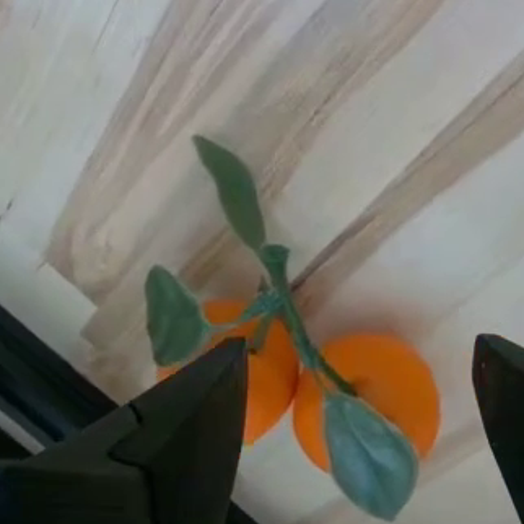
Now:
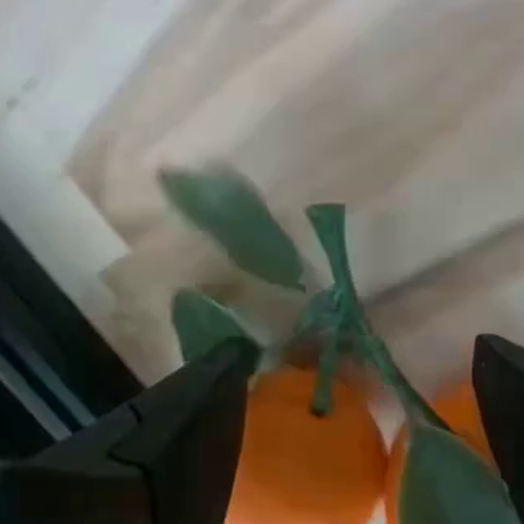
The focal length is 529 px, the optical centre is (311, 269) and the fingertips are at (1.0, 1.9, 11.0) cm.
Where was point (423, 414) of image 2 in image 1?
[336, 383]
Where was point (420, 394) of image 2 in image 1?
[330, 365]
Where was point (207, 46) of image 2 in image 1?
[122, 157]
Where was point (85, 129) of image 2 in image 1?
[53, 228]
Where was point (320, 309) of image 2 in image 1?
[262, 304]
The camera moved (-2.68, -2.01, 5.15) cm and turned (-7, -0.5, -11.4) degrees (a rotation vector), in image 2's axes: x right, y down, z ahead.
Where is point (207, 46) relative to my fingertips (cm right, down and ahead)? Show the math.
Match in image 1: (122, 157)
Lens distortion: small
With the camera's turn undone = (122, 157) rotated by (7, 0.5, 11.4) degrees = (153, 52)
Disparity in x = 153 − 207 = -54 px
Pixels from centre = 153 − 311 = -158 px
Depth = (focal length × move right − pixels from centre × move ahead) ÷ disparity = (529 × (-2.68) − (-158) × 5.15) ÷ (-54) = (-1417.72 − (-813.7)) ÷ (-54) = -604.02 ÷ (-54) = 11.2 cm
Right of the camera = (x − centre x) × depth ÷ focal length = (207 − 311) × 11.2 ÷ 529 = -2.2 cm
Down from the camera = (y − centre y) × depth ÷ focal length = (46 − 269) × 11.2 ÷ 529 = -4.7 cm
Offset = (right, down, depth) − fingertips = (-2.2, -4.7, 11.2) − (1.0, 1.9, 11.0) = (-3.2, -6.6, 0.2) cm
Between the fingers? no
